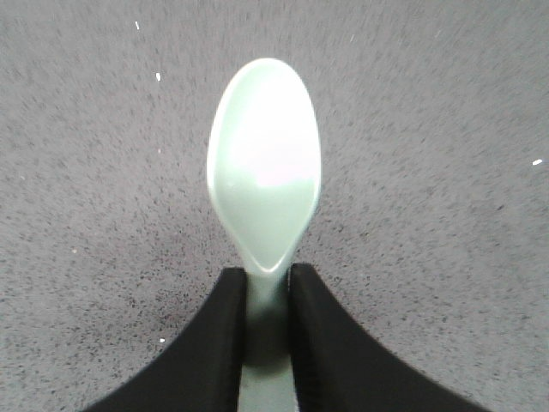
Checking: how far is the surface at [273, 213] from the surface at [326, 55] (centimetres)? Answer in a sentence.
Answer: The distance is about 34.8cm.
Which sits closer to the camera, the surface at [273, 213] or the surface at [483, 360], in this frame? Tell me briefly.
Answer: The surface at [273, 213].
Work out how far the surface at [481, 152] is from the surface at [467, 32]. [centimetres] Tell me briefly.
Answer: Approximately 14.3cm.
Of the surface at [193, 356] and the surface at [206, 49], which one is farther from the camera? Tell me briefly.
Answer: The surface at [206, 49], I'd say.
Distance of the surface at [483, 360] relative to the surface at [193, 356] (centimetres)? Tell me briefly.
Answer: approx 33.6cm
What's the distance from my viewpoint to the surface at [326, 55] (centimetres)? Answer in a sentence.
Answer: Its depth is about 43.2cm.
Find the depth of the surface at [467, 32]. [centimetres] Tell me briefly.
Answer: Depth: 45.5cm.
